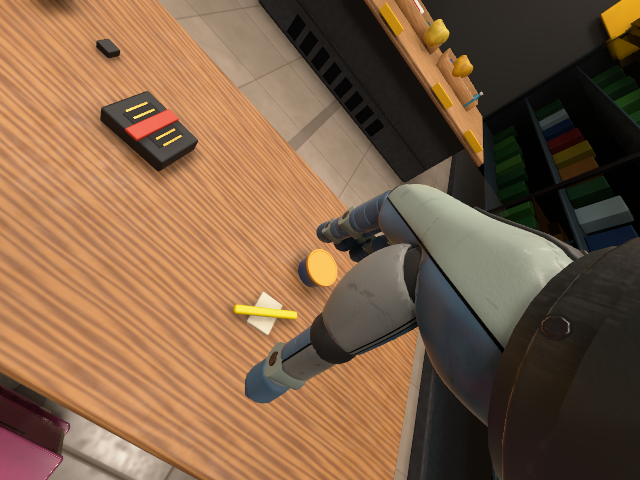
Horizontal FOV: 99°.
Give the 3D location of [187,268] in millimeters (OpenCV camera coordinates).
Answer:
(-306, 66, 630)

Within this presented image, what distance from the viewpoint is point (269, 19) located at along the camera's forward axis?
9.118 feet

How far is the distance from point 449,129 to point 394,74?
787 mm

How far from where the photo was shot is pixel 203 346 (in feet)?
1.956

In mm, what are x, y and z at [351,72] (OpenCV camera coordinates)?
(324, -1725, 2815)

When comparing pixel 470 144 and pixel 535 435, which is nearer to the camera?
pixel 535 435

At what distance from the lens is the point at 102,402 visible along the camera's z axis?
468 mm

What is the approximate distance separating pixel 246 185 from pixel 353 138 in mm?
2489

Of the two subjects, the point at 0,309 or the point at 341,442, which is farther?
the point at 341,442

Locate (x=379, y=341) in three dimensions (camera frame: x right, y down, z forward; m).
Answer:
(0.018, 0.031, 0.083)

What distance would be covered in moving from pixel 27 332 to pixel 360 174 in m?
2.722

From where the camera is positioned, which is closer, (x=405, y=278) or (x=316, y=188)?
(x=405, y=278)

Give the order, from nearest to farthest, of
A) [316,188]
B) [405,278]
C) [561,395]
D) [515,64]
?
[561,395]
[405,278]
[316,188]
[515,64]

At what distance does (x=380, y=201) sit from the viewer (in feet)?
0.404

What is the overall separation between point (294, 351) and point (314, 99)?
10.108 feet

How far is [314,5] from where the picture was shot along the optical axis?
257.3cm

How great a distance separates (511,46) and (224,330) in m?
6.331

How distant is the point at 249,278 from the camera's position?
2.365 ft

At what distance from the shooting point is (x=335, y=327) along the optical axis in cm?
8.6

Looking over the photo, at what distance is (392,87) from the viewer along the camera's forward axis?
109.08 inches

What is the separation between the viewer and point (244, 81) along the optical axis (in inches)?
87.65

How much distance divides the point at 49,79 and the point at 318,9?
276.9 cm

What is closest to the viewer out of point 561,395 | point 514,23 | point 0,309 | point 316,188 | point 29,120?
point 561,395
